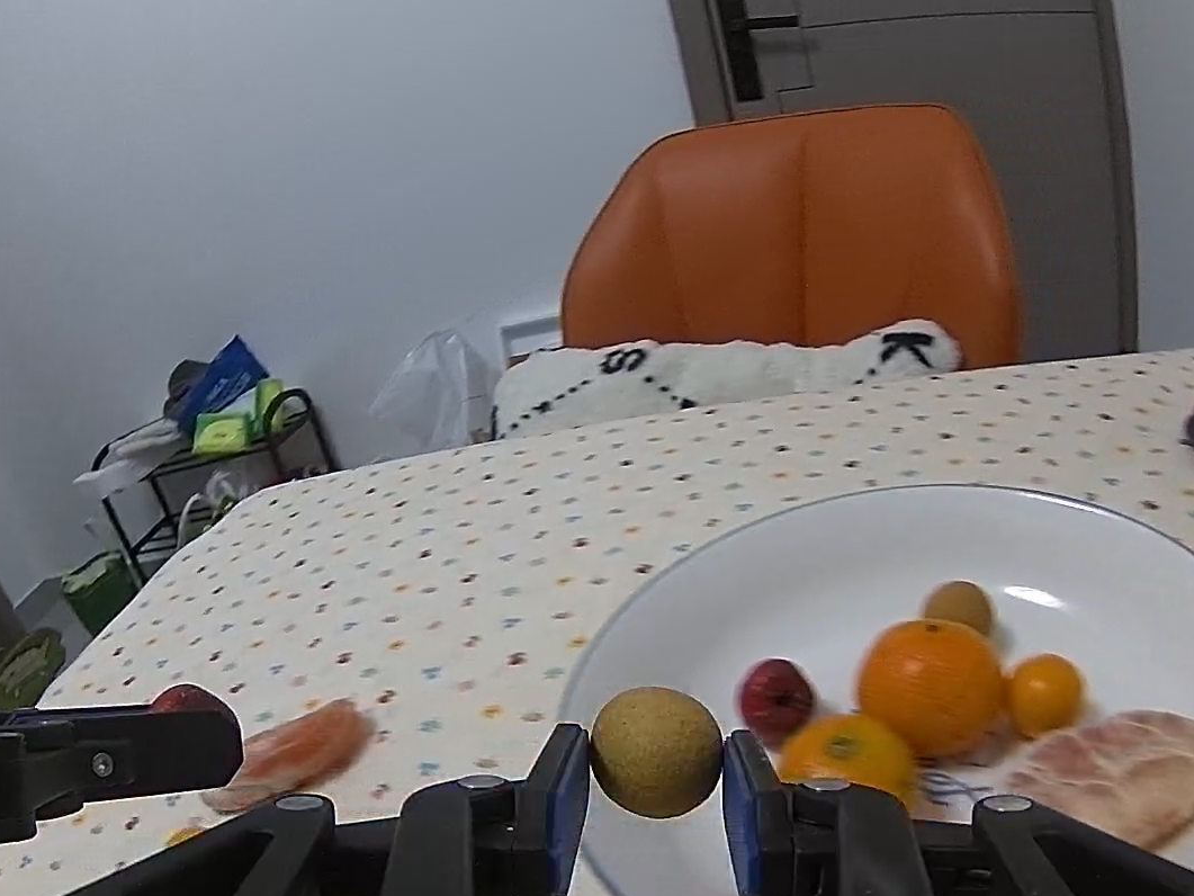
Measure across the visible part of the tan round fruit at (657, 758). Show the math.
Actual span: about 2.2 cm
Edge pixels: (657, 687), (657, 820)
Span in the image = 820 - 687 = 133 px
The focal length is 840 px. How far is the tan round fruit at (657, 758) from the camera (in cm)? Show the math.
Distance = focal length * actual span / span in the image = 840 * 2.2 / 133 = 13.9 cm
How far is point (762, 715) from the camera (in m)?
0.246
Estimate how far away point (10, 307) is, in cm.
182.1
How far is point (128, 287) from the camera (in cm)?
178.0
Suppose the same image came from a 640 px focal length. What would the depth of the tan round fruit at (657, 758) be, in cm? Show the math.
Distance = focal length * actual span / span in the image = 640 * 2.2 / 133 = 10.6 cm
